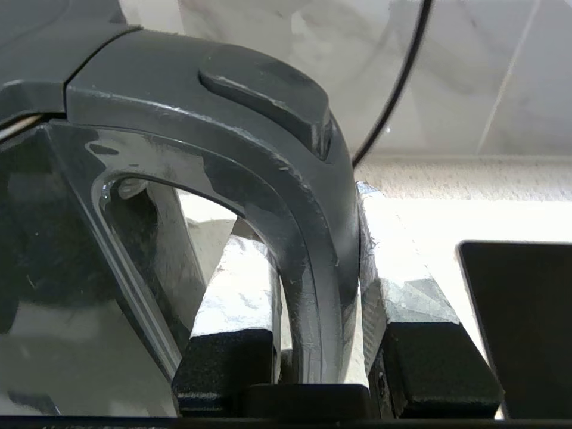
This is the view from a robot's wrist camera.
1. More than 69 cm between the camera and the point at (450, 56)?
No.
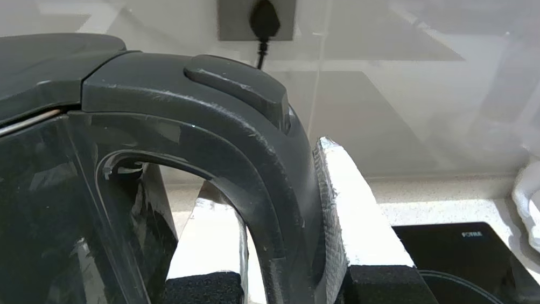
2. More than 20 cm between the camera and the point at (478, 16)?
Yes.
